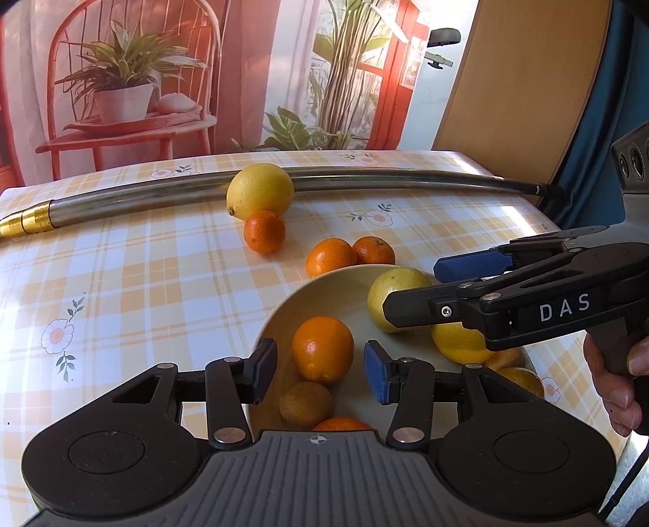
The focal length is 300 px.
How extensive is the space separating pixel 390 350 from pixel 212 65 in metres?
0.647

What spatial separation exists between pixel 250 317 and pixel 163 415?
14.1cm

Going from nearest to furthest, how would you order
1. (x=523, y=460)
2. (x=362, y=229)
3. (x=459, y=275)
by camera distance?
1. (x=523, y=460)
2. (x=459, y=275)
3. (x=362, y=229)

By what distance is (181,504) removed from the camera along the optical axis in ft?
0.122

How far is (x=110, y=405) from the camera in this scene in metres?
0.061

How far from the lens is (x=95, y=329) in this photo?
16.8cm

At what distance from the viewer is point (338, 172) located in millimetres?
330

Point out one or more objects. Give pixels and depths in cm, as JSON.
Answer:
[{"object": "brown kiwi", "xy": [306, 404], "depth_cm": 14.2}, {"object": "orange", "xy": [323, 350], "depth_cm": 15.2}, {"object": "bowl", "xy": [280, 320], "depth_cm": 17.4}]

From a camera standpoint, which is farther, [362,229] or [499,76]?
[499,76]

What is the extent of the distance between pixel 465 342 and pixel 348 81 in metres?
0.678

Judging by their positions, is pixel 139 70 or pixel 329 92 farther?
pixel 329 92

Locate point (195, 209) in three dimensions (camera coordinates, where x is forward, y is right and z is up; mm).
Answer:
(279, -122, 64)

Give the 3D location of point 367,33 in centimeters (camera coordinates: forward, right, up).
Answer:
(53.5, 11.2, 55.9)

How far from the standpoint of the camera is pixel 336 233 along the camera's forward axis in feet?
0.947

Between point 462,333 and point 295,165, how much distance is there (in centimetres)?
30.8

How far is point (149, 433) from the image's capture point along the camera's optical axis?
5.5 cm

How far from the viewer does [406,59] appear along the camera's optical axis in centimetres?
60.8

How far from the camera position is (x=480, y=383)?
0.079 meters
